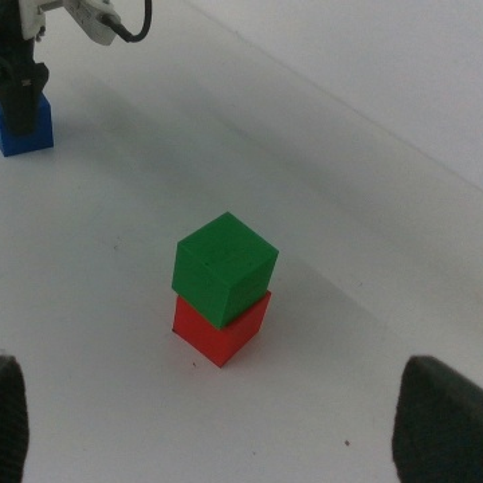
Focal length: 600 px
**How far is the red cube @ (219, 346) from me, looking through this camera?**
43.9 centimetres

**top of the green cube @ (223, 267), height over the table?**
10.4 centimetres

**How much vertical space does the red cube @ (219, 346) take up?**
5.3 centimetres

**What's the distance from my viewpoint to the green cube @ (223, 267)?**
39.0 centimetres

